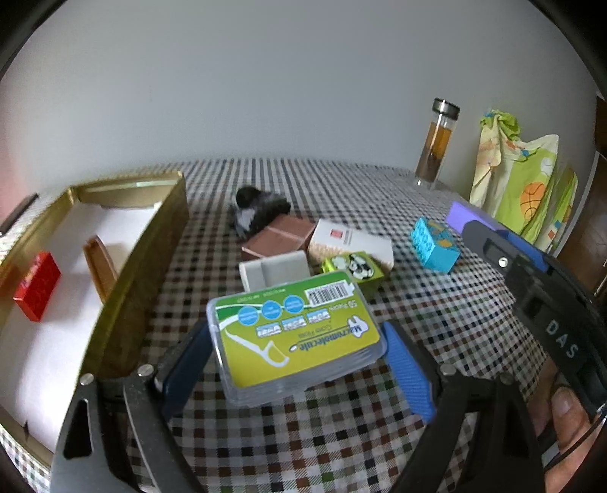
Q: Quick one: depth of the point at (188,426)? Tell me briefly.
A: Approximately 3.7 inches.
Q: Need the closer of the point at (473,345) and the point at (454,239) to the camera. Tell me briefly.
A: The point at (473,345) is closer.
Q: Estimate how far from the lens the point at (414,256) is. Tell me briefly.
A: Somewhere near 9.5 inches.
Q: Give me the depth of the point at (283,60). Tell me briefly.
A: The depth is 11.9 inches.
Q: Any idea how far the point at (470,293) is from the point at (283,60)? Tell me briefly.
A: Estimated: 18.2 inches.
